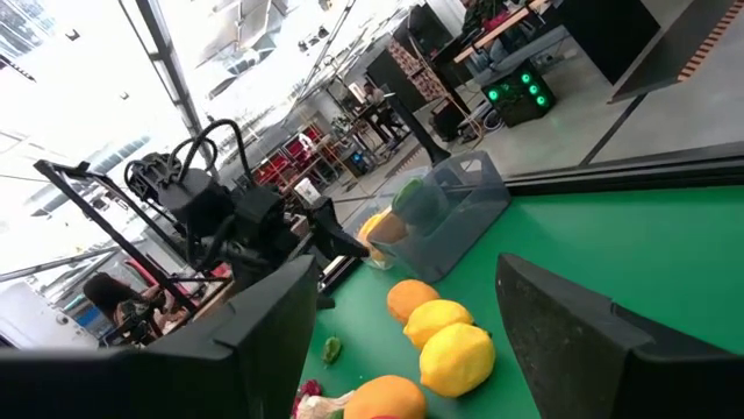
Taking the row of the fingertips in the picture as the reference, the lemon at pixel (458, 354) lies below it.
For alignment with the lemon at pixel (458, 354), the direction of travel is right.
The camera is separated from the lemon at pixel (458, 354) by 31.2 centimetres.
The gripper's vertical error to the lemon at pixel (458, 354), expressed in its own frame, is 16.7 centimetres down.
